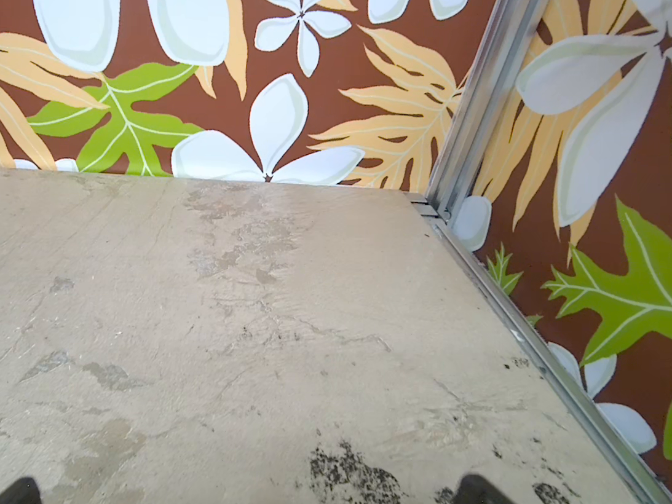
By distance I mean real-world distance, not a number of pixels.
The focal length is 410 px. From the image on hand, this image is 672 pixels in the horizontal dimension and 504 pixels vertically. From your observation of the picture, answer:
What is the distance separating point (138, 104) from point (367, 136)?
0.864 feet

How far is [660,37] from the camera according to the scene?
357mm

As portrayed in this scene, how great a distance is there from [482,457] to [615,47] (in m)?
0.322

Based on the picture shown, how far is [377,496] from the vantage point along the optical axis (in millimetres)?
217

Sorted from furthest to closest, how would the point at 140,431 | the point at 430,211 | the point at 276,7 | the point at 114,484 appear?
the point at 430,211, the point at 276,7, the point at 140,431, the point at 114,484

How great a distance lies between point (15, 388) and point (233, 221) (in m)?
0.227

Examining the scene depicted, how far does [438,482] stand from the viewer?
23.4 centimetres

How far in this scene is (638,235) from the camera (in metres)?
0.363

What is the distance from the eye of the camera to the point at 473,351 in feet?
1.066

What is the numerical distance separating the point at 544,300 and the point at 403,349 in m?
0.197

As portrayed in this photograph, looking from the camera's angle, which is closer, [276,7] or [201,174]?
[276,7]

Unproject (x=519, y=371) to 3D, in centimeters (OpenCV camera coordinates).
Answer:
(12.1, 7.8, 31.9)

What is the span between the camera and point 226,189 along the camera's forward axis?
0.439m

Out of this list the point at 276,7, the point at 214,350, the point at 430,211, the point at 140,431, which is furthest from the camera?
the point at 430,211

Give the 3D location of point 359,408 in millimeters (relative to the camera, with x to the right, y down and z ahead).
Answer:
(12, 89, 258)

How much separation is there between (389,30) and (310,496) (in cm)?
41.6

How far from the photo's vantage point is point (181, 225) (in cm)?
36.4

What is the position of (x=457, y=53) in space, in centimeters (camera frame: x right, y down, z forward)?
(12.2, -19.8, 48.8)

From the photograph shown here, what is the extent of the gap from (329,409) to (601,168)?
297mm

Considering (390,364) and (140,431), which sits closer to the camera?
(140,431)

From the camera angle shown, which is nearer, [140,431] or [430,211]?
[140,431]

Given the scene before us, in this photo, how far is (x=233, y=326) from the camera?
283 millimetres

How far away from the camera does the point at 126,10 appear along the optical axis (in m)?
0.374
